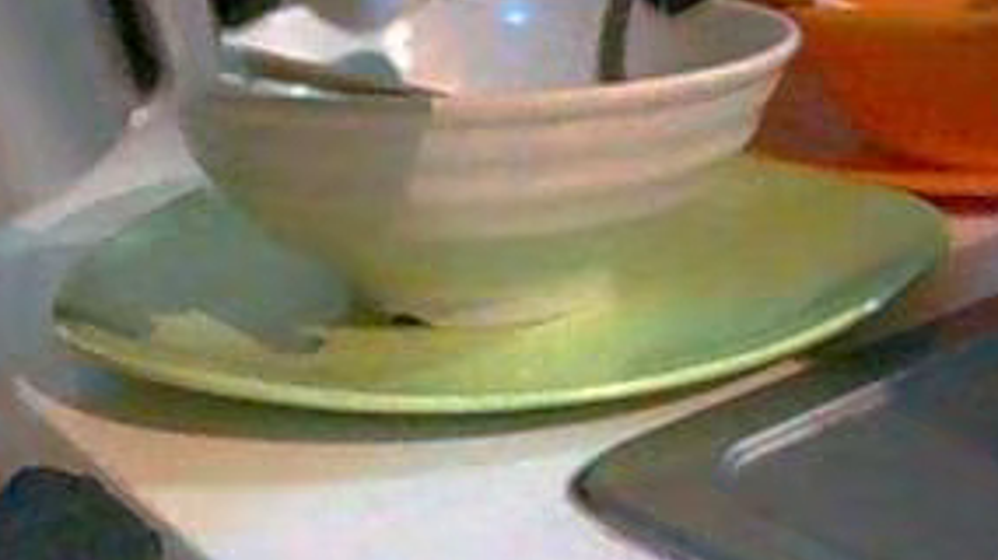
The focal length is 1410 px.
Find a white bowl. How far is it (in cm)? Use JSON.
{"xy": [484, 204], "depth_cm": 29.1}
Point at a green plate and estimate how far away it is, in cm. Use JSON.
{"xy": [779, 253], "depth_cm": 35.1}
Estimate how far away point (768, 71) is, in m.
0.299
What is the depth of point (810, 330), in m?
0.304
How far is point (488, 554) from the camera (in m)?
0.256
